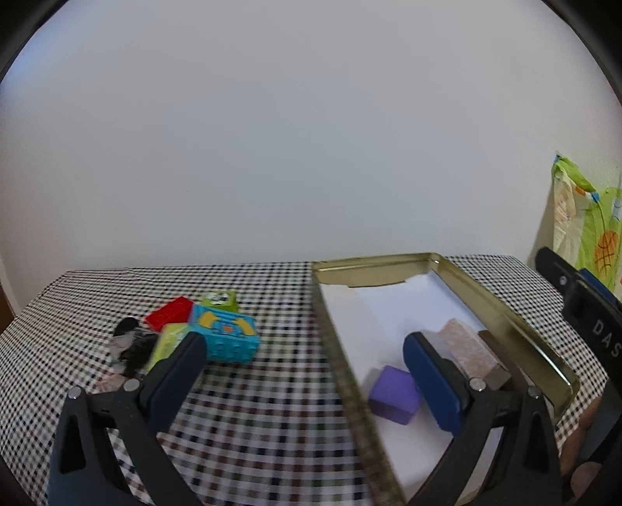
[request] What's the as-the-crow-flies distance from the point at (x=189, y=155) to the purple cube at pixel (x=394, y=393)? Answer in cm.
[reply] 47.2
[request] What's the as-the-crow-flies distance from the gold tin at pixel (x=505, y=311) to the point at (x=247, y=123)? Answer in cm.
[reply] 47.0
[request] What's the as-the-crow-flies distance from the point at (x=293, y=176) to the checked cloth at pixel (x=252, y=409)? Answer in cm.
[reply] 35.0
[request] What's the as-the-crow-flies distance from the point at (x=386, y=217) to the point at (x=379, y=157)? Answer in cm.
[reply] 11.0
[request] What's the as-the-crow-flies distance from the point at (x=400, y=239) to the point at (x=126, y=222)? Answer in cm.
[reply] 60.6
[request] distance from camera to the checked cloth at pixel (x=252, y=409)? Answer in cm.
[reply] 17.0
